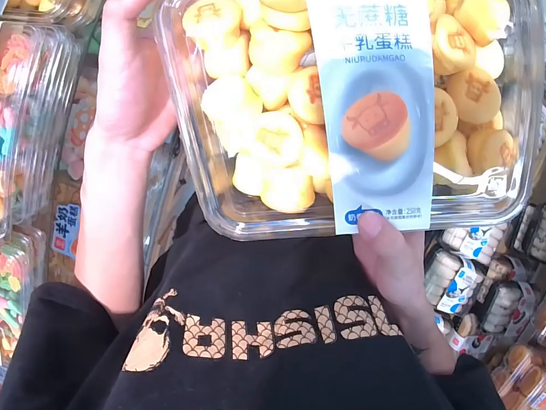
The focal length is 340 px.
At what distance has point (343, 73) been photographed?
0.16 meters

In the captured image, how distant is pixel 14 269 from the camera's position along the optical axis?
1.040ft

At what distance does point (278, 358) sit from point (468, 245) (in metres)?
0.73

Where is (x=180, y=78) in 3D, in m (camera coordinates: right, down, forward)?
(-0.052, -0.073, 0.181)

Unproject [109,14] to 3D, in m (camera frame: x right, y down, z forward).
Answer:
(-0.078, -0.096, 0.135)

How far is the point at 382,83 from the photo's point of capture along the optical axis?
16.3 centimetres

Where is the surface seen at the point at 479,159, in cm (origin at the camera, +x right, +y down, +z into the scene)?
(12.5, -3.1, 18.0)

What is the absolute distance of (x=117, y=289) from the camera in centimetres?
26.8

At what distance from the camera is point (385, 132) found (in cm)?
17.6

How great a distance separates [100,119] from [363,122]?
15.1 cm

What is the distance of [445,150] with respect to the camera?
18.4 cm

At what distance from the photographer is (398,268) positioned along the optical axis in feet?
0.68

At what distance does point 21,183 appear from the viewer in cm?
29.4

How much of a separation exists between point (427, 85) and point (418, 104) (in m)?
0.01

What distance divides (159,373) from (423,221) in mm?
185

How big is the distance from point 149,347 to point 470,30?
267 mm

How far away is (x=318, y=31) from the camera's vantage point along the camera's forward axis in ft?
0.51

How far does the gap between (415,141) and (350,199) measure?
0.171ft
